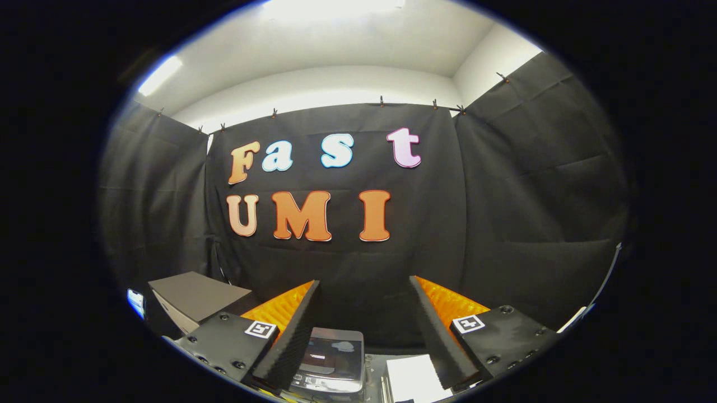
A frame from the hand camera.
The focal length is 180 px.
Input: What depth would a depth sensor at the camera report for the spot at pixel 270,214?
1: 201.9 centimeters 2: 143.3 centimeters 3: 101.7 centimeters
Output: 3
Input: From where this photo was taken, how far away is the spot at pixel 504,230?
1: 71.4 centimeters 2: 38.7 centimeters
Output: 1
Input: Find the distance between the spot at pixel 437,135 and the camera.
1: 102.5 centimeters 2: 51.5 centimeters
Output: 1
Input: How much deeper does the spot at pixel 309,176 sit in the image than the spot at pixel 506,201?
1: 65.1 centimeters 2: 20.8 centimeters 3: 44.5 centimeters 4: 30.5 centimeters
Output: 4
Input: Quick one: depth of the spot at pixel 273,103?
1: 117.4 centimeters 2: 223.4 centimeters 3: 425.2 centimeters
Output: 1
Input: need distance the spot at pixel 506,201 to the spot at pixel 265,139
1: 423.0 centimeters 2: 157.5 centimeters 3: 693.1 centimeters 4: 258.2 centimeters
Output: 2
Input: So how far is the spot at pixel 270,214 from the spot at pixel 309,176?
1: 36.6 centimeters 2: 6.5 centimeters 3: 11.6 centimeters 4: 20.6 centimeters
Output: 1
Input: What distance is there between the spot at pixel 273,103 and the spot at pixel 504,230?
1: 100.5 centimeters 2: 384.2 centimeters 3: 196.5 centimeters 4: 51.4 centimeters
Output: 3
